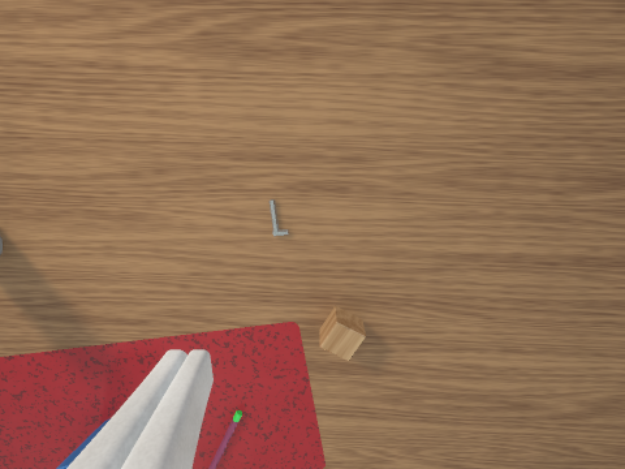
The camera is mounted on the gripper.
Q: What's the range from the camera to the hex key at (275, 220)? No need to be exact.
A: I'd say 14in.
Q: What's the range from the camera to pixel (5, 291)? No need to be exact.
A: I'd say 15in.
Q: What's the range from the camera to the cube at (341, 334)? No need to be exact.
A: I'd say 14in.
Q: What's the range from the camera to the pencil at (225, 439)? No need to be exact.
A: I'd say 17in.
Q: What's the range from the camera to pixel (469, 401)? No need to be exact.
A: I'd say 17in.
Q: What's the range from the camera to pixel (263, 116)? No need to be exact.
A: I'd say 13in.
